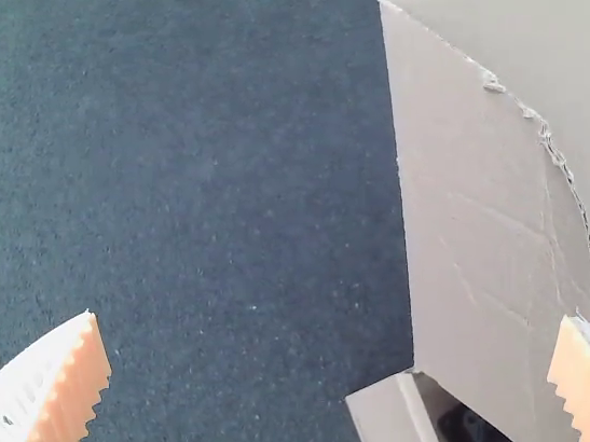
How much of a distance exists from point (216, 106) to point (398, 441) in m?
0.21

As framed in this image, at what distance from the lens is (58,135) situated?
312 mm

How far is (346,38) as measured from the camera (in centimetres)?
36.8

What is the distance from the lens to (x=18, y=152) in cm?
30.4

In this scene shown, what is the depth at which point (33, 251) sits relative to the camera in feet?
0.93

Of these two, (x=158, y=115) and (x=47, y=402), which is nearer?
(x=47, y=402)

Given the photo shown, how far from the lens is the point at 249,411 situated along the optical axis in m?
0.27

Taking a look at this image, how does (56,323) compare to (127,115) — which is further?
(127,115)

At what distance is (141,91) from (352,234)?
14.8 cm

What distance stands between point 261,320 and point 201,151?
99mm

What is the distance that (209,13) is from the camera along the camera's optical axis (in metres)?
0.36

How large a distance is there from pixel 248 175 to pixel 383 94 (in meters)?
0.10

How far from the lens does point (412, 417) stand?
0.19 metres

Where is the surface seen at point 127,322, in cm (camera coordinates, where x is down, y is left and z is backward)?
(5.0, 8.3, -27.9)

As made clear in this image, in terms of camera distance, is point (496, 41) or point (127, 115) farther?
point (127, 115)

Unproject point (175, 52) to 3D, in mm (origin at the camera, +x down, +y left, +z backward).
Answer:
(-103, 75, -345)

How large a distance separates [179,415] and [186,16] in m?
0.24

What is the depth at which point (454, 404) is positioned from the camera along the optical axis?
0.28 meters

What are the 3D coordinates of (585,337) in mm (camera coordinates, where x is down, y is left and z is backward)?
(24, -59, -108)

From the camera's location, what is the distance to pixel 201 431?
0.867 feet

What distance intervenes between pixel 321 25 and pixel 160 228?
17.1cm

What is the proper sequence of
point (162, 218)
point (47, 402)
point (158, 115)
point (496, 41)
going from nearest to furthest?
1. point (47, 402)
2. point (496, 41)
3. point (162, 218)
4. point (158, 115)

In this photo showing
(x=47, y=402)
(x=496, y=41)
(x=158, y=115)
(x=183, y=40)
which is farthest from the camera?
(x=183, y=40)
